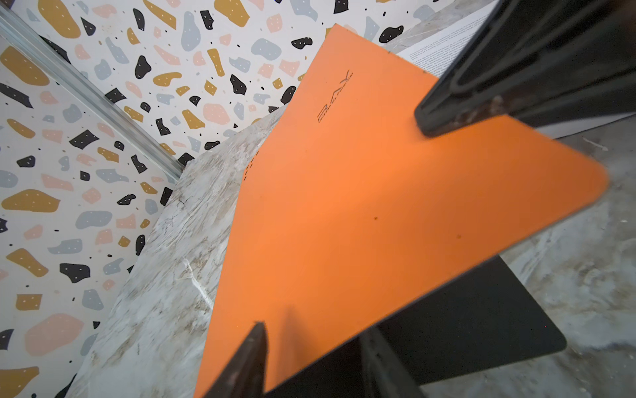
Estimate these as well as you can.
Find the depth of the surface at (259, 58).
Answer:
48.5 centimetres.
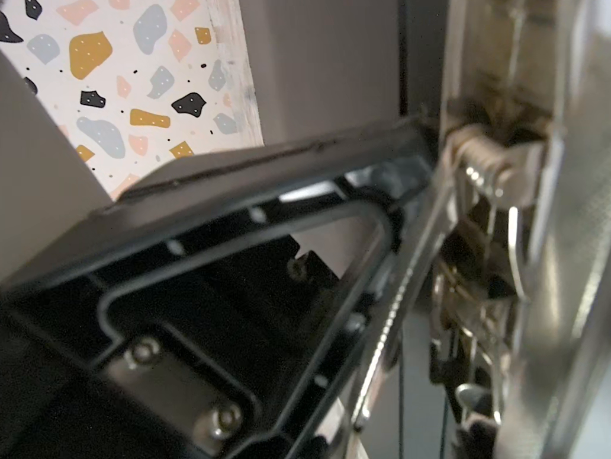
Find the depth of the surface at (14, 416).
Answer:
7.8 centimetres.
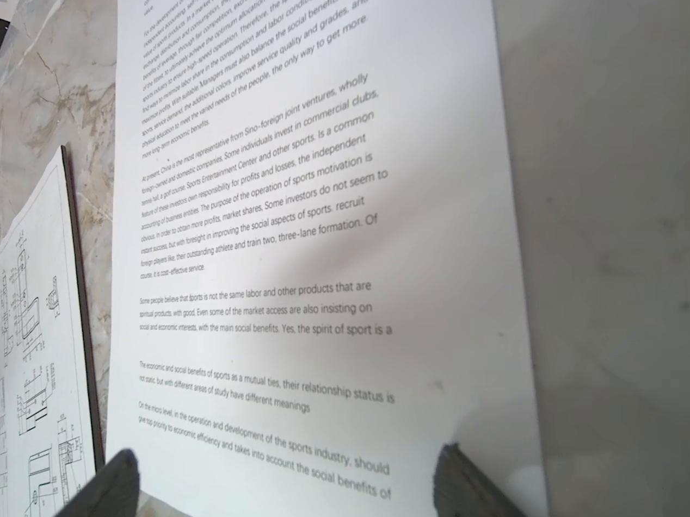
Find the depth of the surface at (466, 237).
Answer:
10.4 centimetres.
